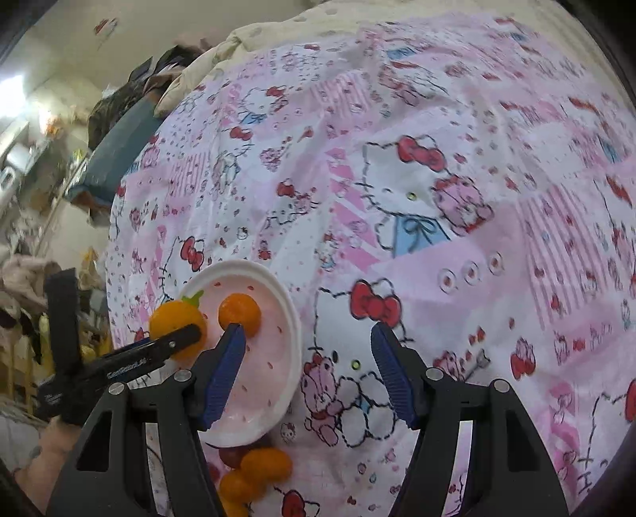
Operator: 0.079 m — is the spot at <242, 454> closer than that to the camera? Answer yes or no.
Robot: No.
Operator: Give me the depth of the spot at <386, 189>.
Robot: 0.221 m.
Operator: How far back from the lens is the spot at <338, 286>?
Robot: 0.205 m.
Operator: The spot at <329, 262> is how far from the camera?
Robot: 0.218 m.
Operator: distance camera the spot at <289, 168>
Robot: 0.286 m.
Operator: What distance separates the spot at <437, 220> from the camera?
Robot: 0.187 m.
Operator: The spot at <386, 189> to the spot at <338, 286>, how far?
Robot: 0.105 m.
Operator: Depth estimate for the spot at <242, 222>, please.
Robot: 0.296 m.
